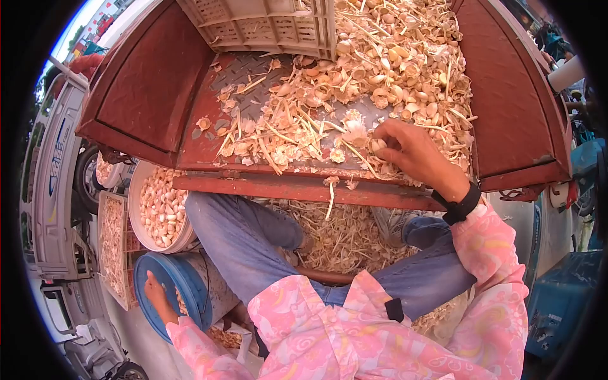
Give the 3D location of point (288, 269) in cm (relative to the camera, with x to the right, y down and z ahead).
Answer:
(-5.3, 15.6, 38.8)

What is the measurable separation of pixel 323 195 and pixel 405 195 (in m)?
0.147

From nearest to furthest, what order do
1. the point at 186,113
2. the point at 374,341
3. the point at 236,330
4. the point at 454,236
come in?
1. the point at 374,341
2. the point at 454,236
3. the point at 186,113
4. the point at 236,330

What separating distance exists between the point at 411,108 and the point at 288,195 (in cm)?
27.8

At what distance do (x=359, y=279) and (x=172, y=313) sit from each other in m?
0.416

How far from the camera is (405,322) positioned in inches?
11.79

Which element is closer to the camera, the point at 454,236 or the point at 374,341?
the point at 374,341

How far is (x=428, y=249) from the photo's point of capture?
1.088ft

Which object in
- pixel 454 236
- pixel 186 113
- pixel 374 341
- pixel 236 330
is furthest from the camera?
pixel 236 330

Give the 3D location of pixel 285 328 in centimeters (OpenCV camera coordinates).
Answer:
(-5.0, 23.7, 28.3)

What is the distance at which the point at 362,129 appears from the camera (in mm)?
289

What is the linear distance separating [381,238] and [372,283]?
12.90 inches

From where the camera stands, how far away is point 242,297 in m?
0.362

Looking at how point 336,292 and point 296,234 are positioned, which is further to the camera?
point 296,234

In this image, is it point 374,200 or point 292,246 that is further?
point 292,246

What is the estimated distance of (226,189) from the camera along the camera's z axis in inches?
12.44

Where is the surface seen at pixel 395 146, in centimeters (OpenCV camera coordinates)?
(13.2, -7.8, 28.6)

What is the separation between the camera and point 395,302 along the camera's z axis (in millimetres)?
308

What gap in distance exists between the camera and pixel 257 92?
13.28 inches

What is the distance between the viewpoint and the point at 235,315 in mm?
626

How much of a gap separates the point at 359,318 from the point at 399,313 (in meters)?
0.087

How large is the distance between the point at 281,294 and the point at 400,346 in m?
0.245

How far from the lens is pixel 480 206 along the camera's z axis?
0.619 ft
